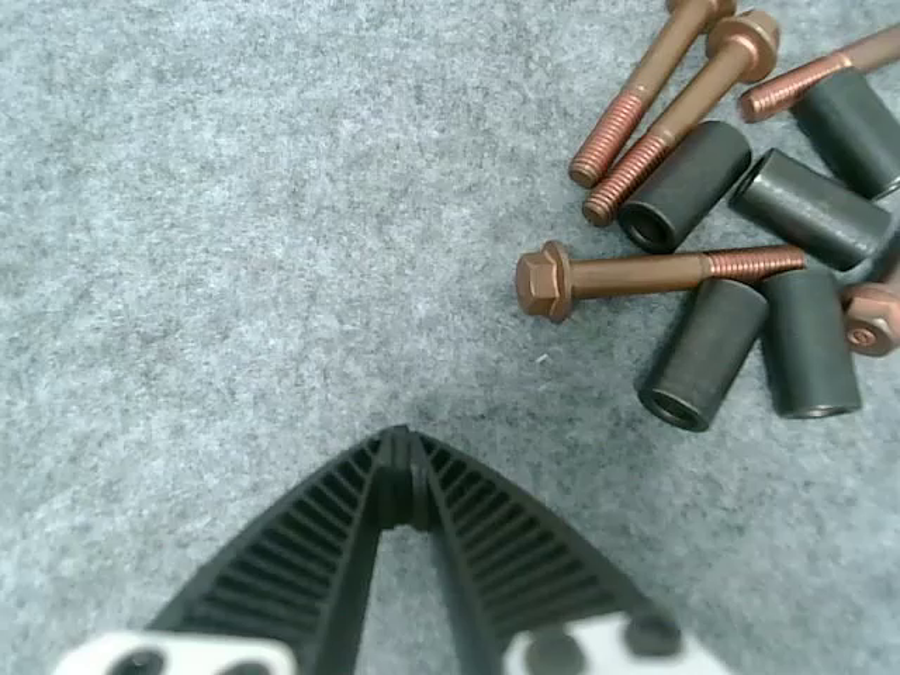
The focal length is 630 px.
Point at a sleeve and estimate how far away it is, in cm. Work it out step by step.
Location: (703, 353)
Endpoints: (665, 421), (740, 284)
Size in pixels = sqrt((740 - 665)**2 + (421 - 284)**2) = 156 px
Physical size ~ 3.7 cm
Distance = focal length * physical size / size in pixels = 630 * 3.7 / 156 = 14.9 cm
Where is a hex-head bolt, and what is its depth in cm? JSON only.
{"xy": [654, 272], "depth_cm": 15.8}
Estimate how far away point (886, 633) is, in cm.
14.6
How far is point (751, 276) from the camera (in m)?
0.161
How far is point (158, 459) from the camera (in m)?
0.152
